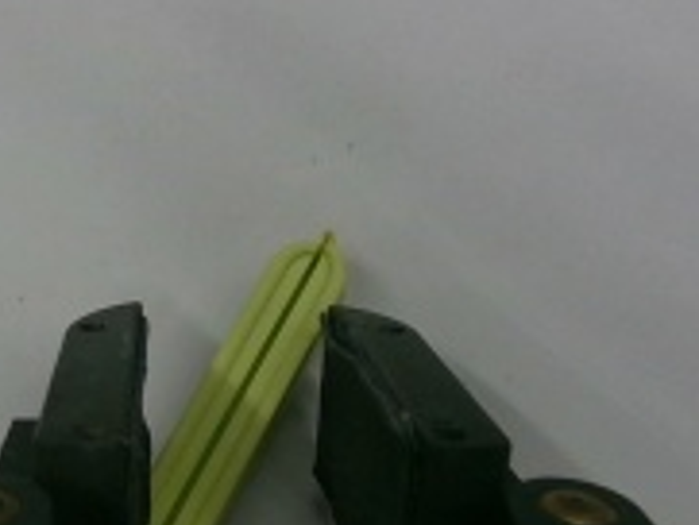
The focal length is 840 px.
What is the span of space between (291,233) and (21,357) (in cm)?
4.3

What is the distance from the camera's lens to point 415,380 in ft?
0.258

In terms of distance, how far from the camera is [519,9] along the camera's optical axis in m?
0.138

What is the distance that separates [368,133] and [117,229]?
40 mm

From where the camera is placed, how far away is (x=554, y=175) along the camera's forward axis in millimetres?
130

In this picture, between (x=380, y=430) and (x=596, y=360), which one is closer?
(x=380, y=430)

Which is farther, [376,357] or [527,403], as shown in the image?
[527,403]

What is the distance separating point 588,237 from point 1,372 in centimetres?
8.5

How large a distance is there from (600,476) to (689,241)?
3.5 cm

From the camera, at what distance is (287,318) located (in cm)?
10.0

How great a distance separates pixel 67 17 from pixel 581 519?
10.9 cm

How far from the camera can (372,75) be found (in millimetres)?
133

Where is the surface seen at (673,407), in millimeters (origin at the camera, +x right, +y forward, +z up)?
(41, 120, -19)

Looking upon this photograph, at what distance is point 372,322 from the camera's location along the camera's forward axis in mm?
92

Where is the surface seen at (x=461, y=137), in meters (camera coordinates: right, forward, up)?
(0.015, 0.131, 0.018)

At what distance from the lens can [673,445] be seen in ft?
0.388

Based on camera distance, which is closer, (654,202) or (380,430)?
(380,430)

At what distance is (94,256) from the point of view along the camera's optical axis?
121mm

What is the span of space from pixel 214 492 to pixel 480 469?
3.4 centimetres

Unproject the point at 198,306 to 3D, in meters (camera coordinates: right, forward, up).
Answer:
(-0.022, 0.120, -0.006)

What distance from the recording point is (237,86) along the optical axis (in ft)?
0.431
